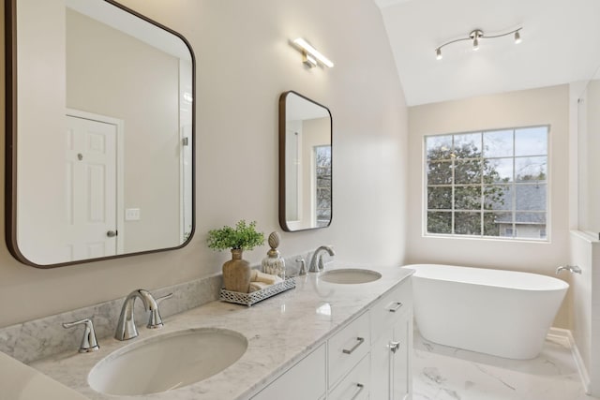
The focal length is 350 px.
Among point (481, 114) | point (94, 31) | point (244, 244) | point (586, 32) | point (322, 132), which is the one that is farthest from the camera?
point (481, 114)

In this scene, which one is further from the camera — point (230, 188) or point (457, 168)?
point (457, 168)

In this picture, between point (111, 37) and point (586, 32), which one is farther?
point (586, 32)

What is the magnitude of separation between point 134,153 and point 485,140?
3794 mm

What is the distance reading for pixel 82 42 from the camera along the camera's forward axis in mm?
1001

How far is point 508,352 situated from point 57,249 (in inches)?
131

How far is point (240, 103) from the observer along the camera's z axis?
63.7 inches

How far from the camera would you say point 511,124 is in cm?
366

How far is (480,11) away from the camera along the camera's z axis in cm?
291

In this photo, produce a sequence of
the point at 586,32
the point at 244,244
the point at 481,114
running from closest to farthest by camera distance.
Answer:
1. the point at 244,244
2. the point at 586,32
3. the point at 481,114

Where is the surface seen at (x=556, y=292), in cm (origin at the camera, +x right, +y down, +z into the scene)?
(205, 74, 278)

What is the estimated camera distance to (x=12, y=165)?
864 mm

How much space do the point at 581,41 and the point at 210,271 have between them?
354cm

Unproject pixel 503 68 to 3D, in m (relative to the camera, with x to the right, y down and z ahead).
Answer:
(1.99, -1.28, 3.40)

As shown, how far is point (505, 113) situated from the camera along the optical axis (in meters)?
3.68

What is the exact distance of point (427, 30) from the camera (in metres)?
3.18

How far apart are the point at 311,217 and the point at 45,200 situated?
57.1 inches

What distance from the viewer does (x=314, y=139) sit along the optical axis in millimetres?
2166

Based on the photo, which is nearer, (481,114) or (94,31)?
(94,31)

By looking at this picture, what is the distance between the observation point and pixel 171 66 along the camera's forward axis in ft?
4.20

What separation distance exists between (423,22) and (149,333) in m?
3.28

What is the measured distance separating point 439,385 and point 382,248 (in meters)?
1.21

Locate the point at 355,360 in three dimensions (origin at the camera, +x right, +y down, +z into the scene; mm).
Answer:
(217, 623, 1353)
